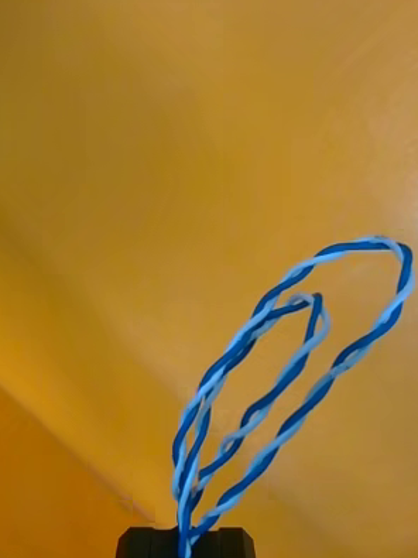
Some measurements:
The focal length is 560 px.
Input: The spot at pixel (250, 451) closer than the spot at pixel (129, 64)? Return a boolean.
Output: false
Input: I'd like to know the distance between the spot at pixel (413, 137) and the spot at pixel (50, 259).
Output: 4.3 inches
Input: Give the depth of the spot at pixel (50, 259) relative to the camera.
Output: 6.6 inches
Input: How much farther from the camera is the spot at pixel (44, 493) than the spot at pixel (353, 20)?
Output: 1.8 inches
